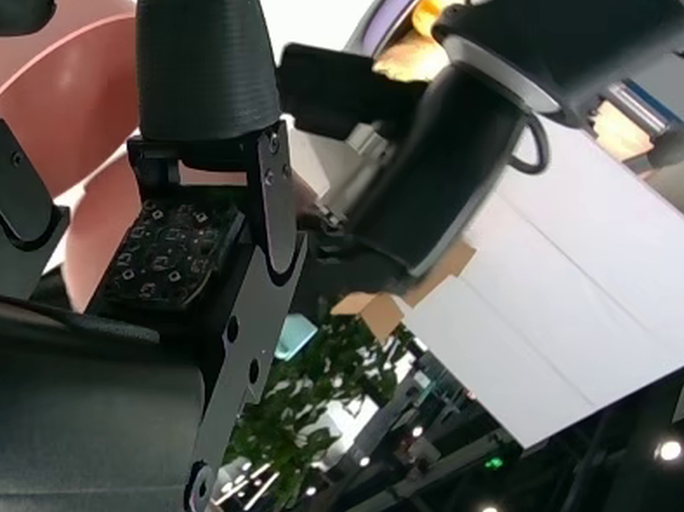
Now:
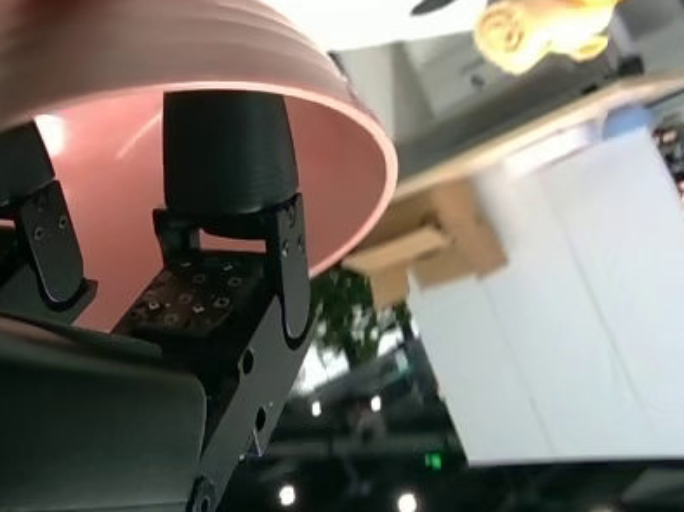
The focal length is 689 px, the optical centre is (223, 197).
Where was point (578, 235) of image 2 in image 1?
[522, 202]
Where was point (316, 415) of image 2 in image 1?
[367, 466]
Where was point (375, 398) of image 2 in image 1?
[416, 427]
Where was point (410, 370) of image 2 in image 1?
[434, 385]
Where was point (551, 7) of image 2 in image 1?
[413, 53]
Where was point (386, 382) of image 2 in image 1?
[417, 405]
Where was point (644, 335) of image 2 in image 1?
[617, 265]
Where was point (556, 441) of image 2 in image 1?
[590, 393]
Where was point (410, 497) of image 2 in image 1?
[489, 508]
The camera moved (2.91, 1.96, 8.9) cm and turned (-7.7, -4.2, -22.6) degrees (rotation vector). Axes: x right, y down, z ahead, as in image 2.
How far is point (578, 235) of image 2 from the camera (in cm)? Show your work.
Same point in image 1: (522, 202)
Lens distortion: small
Without the rotation = (522, 202) rotated by (7.7, 4.2, 22.6) degrees = (574, 239)
Shift in x = 574 − 578 = -4 px, too small to triangulate
Depth by eye ≈ 201.9 cm
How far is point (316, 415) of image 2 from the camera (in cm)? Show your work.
Same point in image 1: (367, 466)
Lens distortion: small
Without the rotation = (367, 466) rotated by (7.7, 4.2, 22.6) degrees = (318, 411)
Shift in y = 411 − 415 = -4 px, too small to triangulate
Depth by eye ≈ 497.3 cm
